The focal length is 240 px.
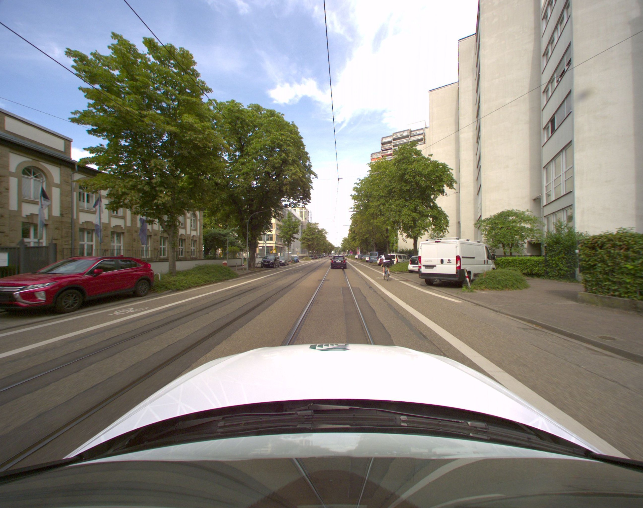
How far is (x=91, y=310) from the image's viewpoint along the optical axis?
7.56 meters

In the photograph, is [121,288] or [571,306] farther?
[121,288]

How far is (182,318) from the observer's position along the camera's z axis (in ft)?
19.2

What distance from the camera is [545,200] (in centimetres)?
1832

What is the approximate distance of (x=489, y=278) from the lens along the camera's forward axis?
10.6 metres

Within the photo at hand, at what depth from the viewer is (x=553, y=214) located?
1691cm

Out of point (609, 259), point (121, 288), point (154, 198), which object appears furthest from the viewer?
point (154, 198)

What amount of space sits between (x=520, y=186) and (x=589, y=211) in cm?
805

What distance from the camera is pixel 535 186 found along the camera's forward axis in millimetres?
19897

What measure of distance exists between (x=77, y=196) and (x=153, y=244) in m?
8.01

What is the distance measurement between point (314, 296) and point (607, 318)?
7.52 m

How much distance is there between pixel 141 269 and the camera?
9.84 meters

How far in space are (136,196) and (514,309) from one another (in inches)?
579

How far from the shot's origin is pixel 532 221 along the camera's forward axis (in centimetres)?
1691

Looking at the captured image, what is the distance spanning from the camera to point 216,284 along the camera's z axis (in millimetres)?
13973

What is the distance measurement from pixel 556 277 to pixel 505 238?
15.1 feet

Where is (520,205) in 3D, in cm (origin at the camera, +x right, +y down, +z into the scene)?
(1647, -391, 2036)

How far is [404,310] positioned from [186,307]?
20.8ft

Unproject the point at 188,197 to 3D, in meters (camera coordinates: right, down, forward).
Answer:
(-7.31, -2.89, 12.78)

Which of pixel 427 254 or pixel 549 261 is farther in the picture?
pixel 549 261

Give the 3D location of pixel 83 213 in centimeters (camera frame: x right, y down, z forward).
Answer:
(-1805, -289, 1789)

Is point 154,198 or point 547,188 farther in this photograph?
point 547,188

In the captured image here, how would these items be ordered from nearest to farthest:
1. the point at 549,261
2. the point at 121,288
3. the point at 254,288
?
the point at 121,288
the point at 254,288
the point at 549,261
